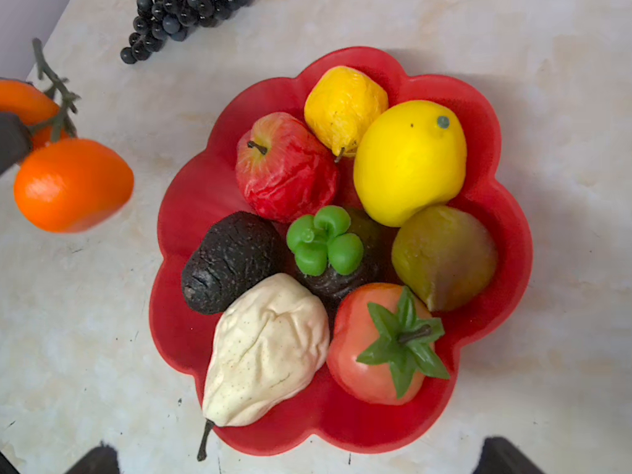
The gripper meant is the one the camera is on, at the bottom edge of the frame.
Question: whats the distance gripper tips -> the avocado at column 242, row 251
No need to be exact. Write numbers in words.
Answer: eighteen centimetres

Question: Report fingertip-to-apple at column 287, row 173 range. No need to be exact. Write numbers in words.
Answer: twenty centimetres

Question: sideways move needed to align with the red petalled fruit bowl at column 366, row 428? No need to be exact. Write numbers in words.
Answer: right by three centimetres

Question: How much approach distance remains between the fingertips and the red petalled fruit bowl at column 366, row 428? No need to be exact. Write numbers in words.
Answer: nine centimetres

